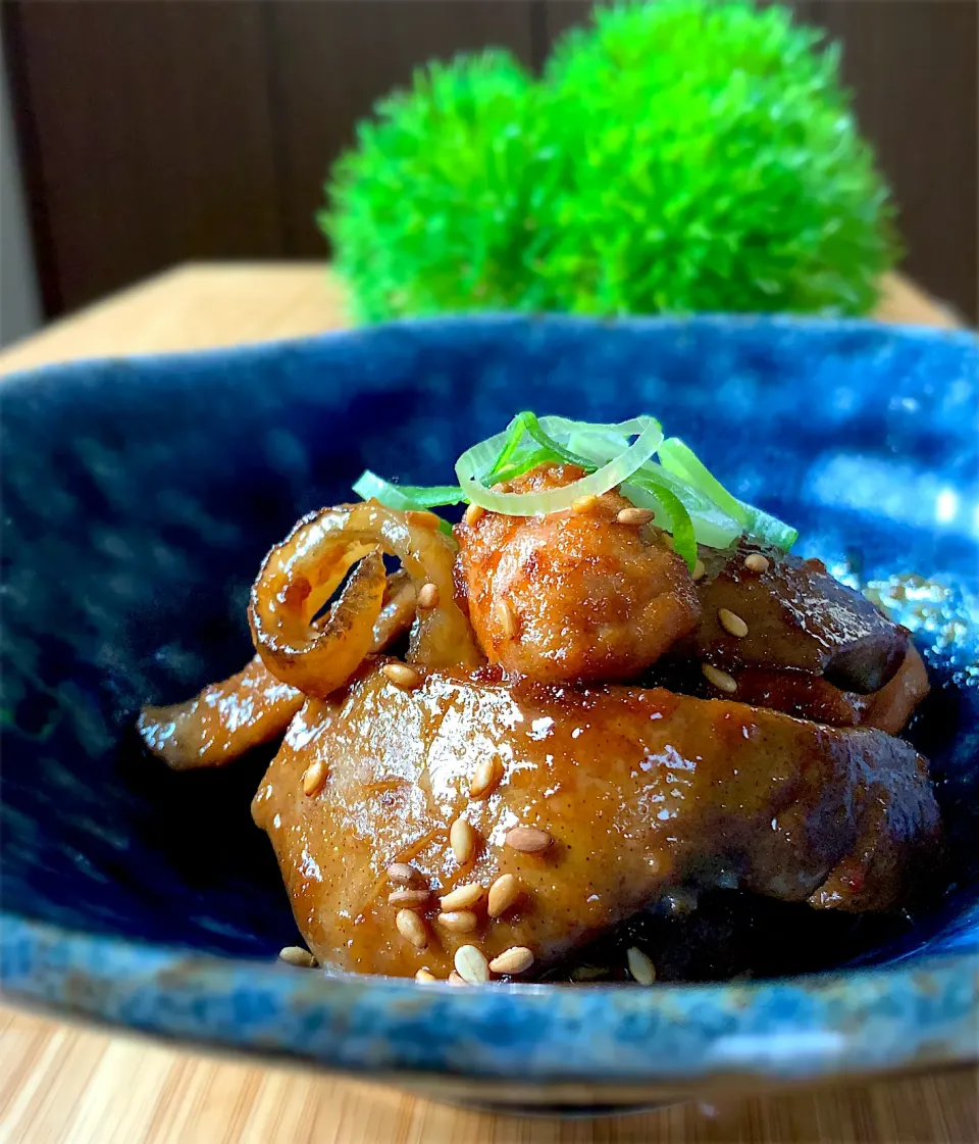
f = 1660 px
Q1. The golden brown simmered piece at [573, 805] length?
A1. About 0.050 m, I think.

